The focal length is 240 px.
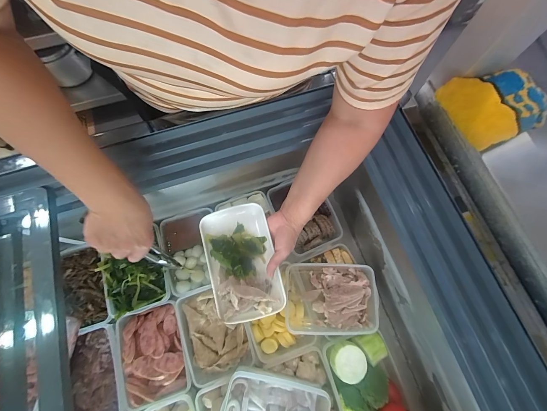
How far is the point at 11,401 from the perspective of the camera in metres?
0.326

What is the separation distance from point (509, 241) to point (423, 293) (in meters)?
0.139

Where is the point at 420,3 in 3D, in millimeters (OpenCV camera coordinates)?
(113, -156, 186)

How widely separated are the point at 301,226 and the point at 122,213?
0.913ft

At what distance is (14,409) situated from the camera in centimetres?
32.6

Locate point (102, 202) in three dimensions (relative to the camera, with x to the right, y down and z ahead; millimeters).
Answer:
(-216, -4, 310)

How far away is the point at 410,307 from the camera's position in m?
0.451

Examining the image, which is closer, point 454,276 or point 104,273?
point 454,276

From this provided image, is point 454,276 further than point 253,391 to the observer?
No

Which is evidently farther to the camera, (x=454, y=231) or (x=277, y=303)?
(x=277, y=303)

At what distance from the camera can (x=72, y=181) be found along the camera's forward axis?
29.5cm

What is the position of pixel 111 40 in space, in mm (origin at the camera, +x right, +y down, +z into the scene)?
(-121, -123, 183)

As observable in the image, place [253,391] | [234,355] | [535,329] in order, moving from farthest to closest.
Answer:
[234,355] > [253,391] > [535,329]

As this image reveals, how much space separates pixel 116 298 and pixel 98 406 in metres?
0.208

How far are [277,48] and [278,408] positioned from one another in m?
0.550

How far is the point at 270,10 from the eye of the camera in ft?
0.551

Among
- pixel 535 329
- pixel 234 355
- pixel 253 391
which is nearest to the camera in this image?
pixel 535 329

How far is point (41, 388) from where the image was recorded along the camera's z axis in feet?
0.995

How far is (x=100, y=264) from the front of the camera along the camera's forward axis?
0.529 meters

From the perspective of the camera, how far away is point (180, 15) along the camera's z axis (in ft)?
0.554

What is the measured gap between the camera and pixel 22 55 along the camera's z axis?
24.9 centimetres

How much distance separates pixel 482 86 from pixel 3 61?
54.7cm

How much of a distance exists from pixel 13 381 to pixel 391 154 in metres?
0.647
